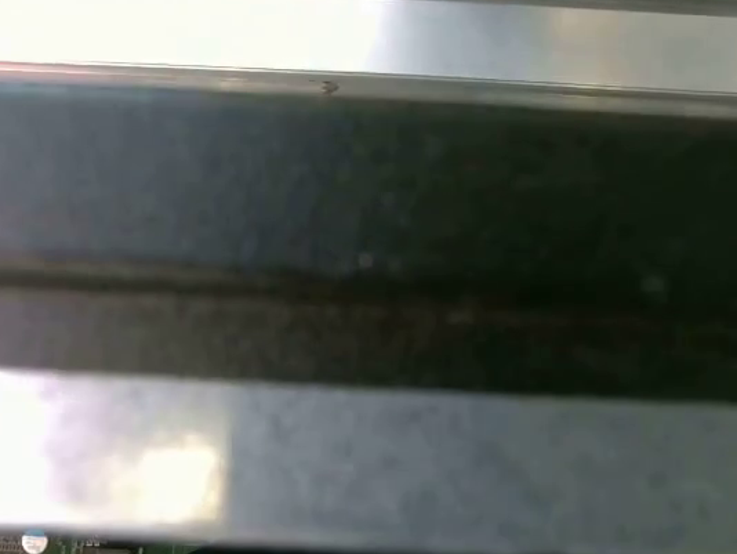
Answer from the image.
Prompt: How far back from the lens is the surface at x=142, y=43?
Response: 20.2 centimeters.

Prompt: The surface at x=91, y=43 — depth?
Response: 20.2 centimeters.

Prompt: How far away from the viewer does the surface at x=555, y=4 sit?
Response: 20.5 centimeters.

